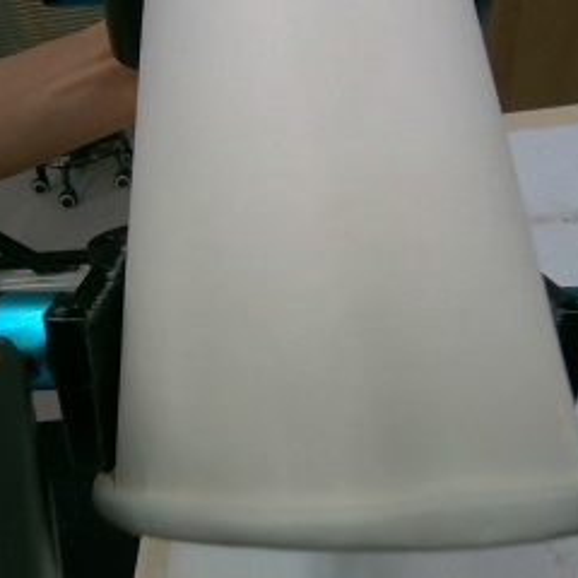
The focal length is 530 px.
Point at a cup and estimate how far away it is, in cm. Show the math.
Location: (326, 266)
Edges: (126, 275), (540, 275)
Size in pixels = 540 - 126 = 414 px
Physical size ≈ 6.1 cm
Distance from the camera = focal length · physical size / size in pixels = 530 · 6.1 / 414 = 7.8 cm
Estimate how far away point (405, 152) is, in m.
0.08
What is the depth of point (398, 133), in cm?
7.7
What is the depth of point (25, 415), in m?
0.06
